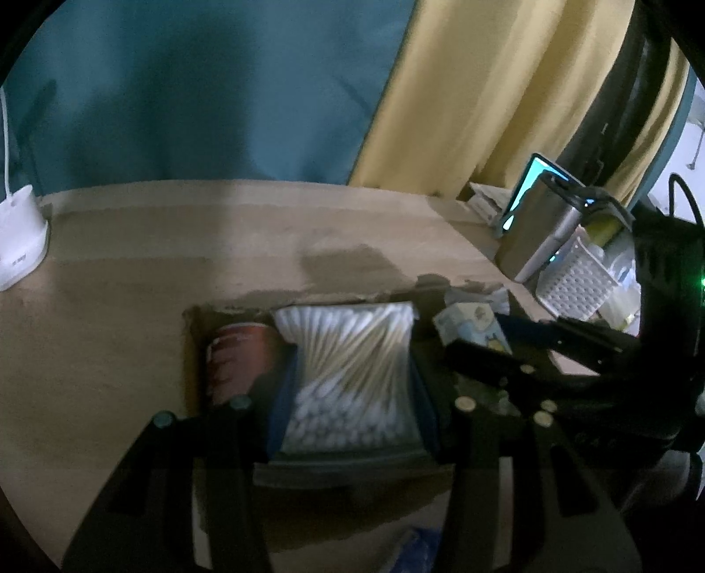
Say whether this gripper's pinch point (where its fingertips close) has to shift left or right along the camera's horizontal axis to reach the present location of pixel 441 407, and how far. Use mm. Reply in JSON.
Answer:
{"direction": "right", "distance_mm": 28}

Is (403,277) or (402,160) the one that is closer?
(403,277)

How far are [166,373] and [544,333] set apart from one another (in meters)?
0.266

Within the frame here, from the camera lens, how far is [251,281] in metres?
0.238

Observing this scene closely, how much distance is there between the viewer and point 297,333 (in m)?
0.120

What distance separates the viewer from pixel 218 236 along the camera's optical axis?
0.865 feet

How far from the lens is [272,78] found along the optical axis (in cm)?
24.2

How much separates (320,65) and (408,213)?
0.254m

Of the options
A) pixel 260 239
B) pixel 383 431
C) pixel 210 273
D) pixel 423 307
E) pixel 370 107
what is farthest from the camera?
pixel 370 107

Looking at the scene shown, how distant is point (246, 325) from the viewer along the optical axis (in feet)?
0.455

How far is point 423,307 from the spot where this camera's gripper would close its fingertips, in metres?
0.079

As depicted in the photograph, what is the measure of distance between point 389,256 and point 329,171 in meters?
0.176

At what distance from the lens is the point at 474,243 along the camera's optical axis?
0.396 meters

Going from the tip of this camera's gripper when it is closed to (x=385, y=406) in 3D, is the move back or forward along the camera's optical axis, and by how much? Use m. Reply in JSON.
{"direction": "back", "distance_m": 0.029}

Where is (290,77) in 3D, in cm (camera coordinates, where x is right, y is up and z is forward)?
(-7.1, 24.9, 24.7)

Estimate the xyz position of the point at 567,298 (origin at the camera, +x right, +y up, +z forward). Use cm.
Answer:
(31.7, -1.9, 29.9)

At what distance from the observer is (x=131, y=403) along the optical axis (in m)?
0.130

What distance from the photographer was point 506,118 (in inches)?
15.32

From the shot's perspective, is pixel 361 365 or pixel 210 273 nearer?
pixel 361 365

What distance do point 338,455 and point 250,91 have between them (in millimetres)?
357

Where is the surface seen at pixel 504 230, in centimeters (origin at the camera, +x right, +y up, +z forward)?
(26.2, 9.3, 39.7)

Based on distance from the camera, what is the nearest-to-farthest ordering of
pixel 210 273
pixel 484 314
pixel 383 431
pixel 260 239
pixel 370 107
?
pixel 383 431 → pixel 484 314 → pixel 210 273 → pixel 260 239 → pixel 370 107

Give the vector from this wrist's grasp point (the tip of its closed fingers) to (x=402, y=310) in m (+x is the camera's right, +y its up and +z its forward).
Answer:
(0.027, 0.022, 0.006)

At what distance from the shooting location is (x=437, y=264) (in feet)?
1.085

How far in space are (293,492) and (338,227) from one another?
28.5 cm

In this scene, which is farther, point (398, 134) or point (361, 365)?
point (398, 134)

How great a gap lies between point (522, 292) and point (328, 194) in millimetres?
327
